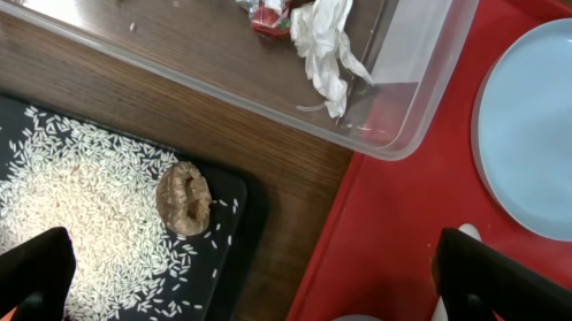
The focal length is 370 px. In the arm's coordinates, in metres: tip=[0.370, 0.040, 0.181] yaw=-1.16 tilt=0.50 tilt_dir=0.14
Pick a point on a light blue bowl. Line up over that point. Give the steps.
Light blue bowl: at (549, 109)
Where the gripper would land: (219, 165)
Gap right in the picture ≈ 0.287 m
Gap up in the picture ≈ 0.046 m
Picture right, in the arm's axes = (cos(yaw), sin(yaw)) = (cos(-1.16), sin(-1.16)) = (0.399, -0.917)
Picture up, in the arm's axes = (-sin(yaw), cos(yaw)) = (0.917, 0.399)
Move = gap right × picture right + gap up × picture up = 0.287 × (0.399, -0.917) + 0.046 × (0.917, 0.399) = (0.157, -0.245) m
Target = tip + move = (0.370, 0.040) + (0.157, -0.245) = (0.527, -0.205) m
Distance to move = √(0.157² + (-0.245)²) = 0.291 m
Lined up already (within 0.02 m)? 0.291 ≥ 0.02, so no
